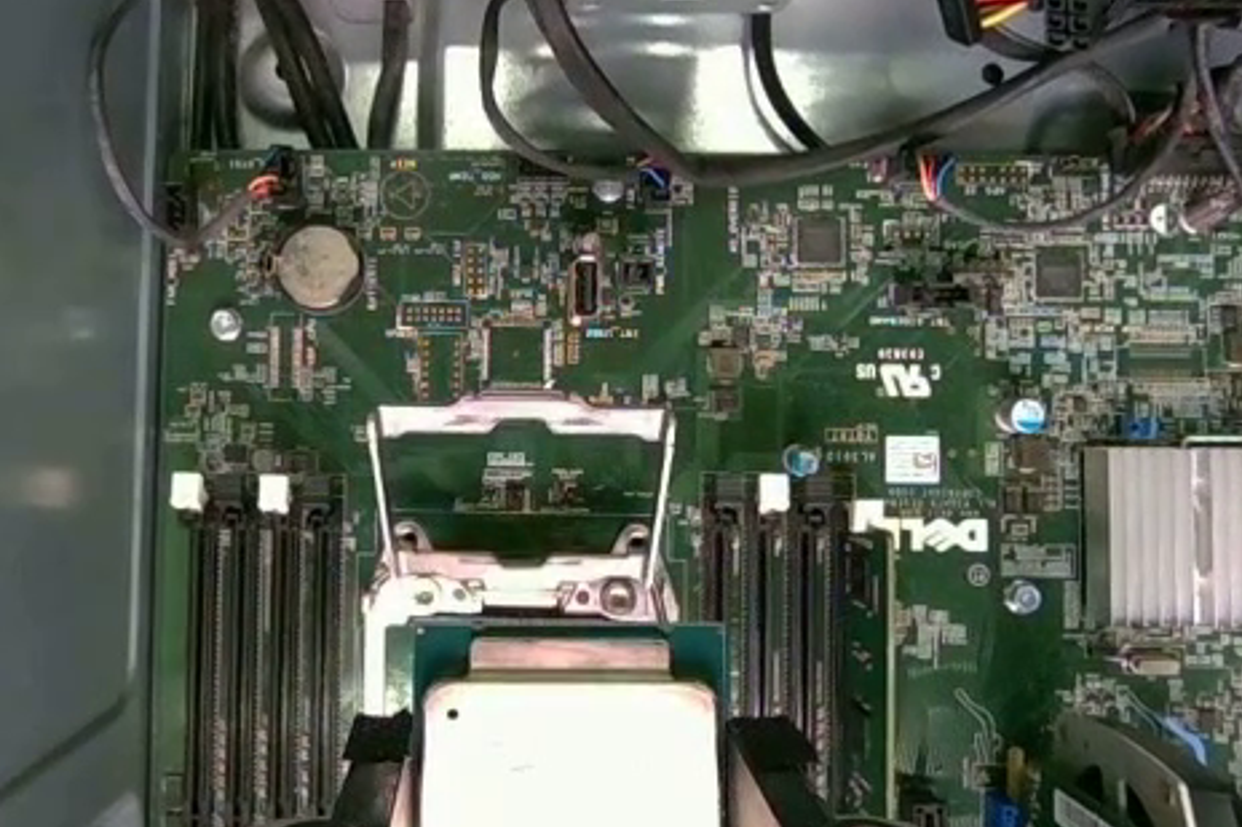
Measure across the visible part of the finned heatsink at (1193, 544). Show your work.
Physical size ≈ 4.2 cm
Edges: (1191, 449), (1195, 631)
Apparent size = √((1195 − 1191)² + (631 − 449)²) = 182 px
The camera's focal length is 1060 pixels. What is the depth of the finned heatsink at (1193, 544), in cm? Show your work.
Distance from the camera = focal length × physical size ÷ apparent size = 1060 × 4.2 ÷ 182 = 24.5 cm
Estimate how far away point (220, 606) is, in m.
0.26
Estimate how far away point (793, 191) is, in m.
0.26
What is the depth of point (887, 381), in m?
0.26
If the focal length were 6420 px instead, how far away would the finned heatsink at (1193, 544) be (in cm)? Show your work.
Distance from the camera = focal length × physical size ÷ apparent size = 6420 × 4.2 ÷ 182 = 148.2 cm
